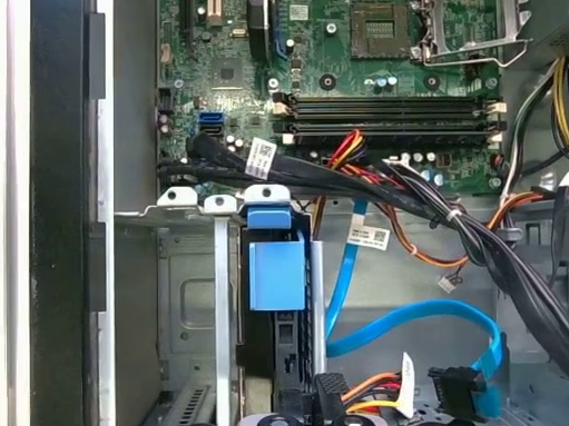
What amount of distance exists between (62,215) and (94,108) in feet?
0.13

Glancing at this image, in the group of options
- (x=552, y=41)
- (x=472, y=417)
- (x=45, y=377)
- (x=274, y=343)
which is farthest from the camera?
(x=552, y=41)

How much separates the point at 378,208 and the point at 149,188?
0.15 m

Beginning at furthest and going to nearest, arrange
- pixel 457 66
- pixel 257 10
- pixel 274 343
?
pixel 457 66, pixel 257 10, pixel 274 343

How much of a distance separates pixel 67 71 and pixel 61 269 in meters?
0.07

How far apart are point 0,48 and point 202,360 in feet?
0.92

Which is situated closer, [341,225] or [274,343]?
[274,343]

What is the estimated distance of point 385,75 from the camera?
321mm

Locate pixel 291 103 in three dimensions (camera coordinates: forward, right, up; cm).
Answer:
(30.5, 0.5, 7.5)

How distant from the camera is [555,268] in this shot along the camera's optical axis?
0.781 feet

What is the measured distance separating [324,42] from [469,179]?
0.471ft

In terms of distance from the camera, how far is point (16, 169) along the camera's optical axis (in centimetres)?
32.8

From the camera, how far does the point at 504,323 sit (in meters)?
0.27

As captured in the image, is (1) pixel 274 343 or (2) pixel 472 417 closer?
(2) pixel 472 417

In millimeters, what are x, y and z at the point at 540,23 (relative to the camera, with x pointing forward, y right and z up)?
(287, 165, 122)

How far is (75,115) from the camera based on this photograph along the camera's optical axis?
154mm

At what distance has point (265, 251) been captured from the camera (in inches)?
6.69

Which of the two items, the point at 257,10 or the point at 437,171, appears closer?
the point at 257,10

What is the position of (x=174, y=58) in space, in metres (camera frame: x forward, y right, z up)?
(0.317, -0.079, 0.111)

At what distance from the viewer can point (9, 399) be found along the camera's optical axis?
1.046 feet

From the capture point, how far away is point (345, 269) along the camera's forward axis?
0.27 m

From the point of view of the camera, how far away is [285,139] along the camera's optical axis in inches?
11.59

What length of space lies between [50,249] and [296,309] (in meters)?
0.09
